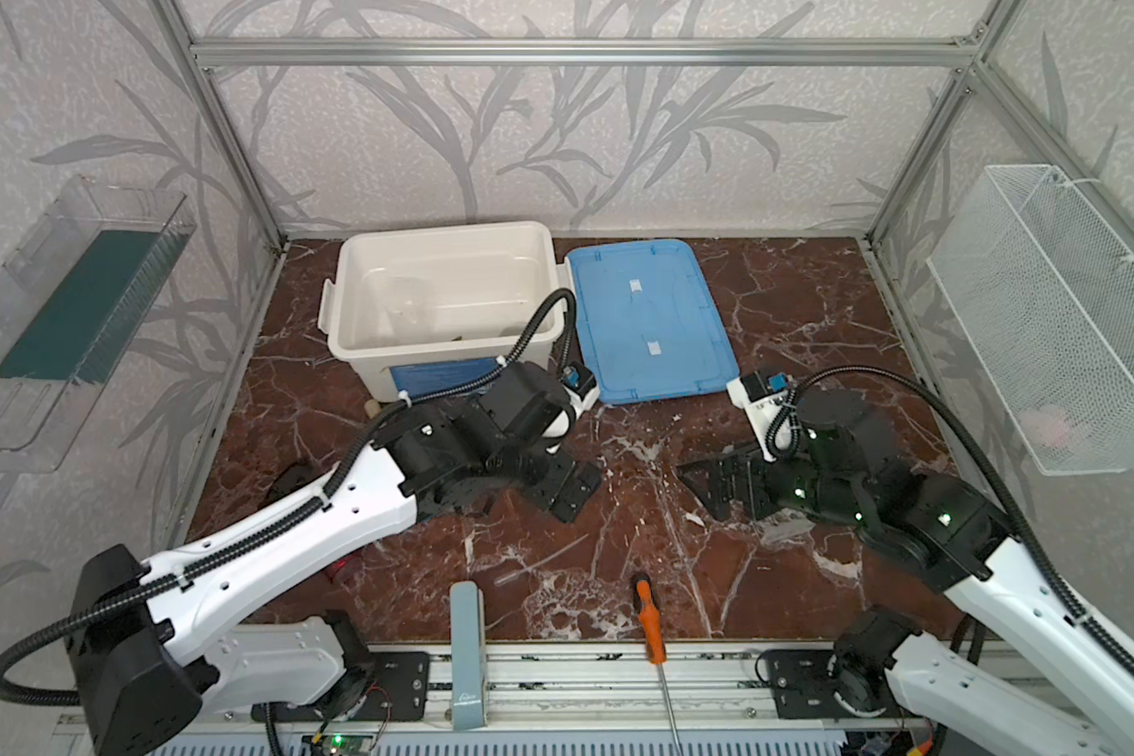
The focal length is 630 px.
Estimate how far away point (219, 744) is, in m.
0.716
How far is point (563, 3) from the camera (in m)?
0.937
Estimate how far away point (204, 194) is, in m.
1.045
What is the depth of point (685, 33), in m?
0.972
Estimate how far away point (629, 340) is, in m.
1.078
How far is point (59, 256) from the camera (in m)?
0.740
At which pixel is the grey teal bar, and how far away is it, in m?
(468, 600), 0.761 m
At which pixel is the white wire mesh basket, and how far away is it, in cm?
(1109, 377), 62.4 cm
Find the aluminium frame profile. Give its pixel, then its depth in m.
(213, 52), 0.957 m
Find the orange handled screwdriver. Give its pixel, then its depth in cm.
(646, 595), 79.3 cm
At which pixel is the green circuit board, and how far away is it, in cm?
(315, 751), 72.1 cm
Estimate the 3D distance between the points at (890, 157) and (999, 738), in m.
0.903
